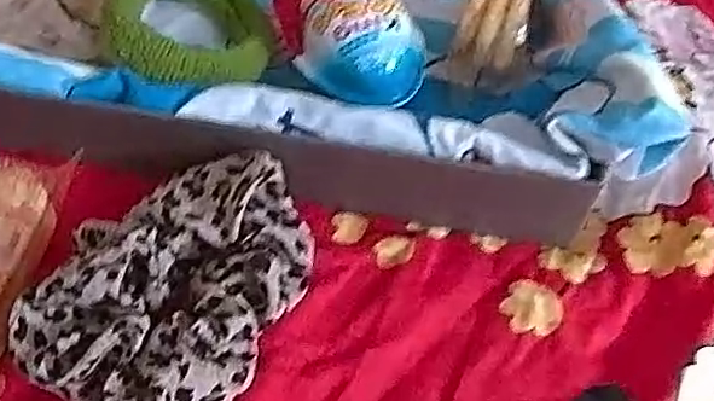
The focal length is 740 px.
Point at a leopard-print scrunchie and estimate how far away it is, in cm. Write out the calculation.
Position in the image: (147, 325)
Edge pixels: (96, 221), (257, 358)
Apparent size = sqrt((257 - 96)^2 + (358 - 221)^2) = 211 px
Real size ≈ 6.6 cm
Depth = focal length * real size / apparent size = 740 * 6.6 / 211 = 23.1 cm
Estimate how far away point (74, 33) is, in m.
0.286
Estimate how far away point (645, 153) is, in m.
0.225
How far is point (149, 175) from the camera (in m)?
0.287
